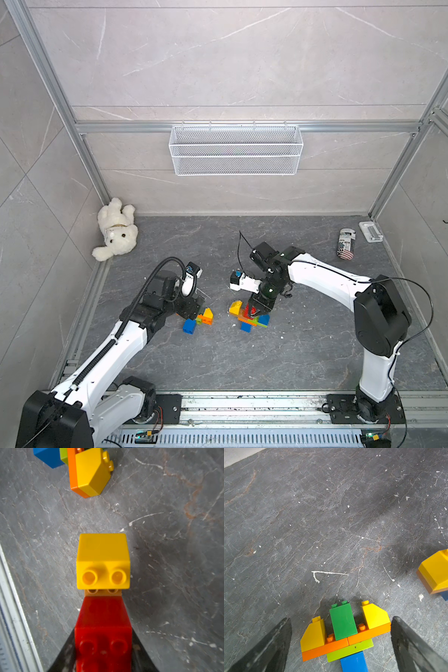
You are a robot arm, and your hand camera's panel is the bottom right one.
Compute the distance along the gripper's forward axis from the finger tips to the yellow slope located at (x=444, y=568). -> Projected onto the approach axis, the distance from the fingertips to the yellow slope located at (x=444, y=568) comes to 5.8 cm.
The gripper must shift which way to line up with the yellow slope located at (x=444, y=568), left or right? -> In this image, the yellow slope located at (x=444, y=568) sits on the gripper's right.
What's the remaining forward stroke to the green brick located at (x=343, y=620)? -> Depth-wise, along the approach, the green brick located at (x=343, y=620) lies in front of the fingers by 5.5 cm.
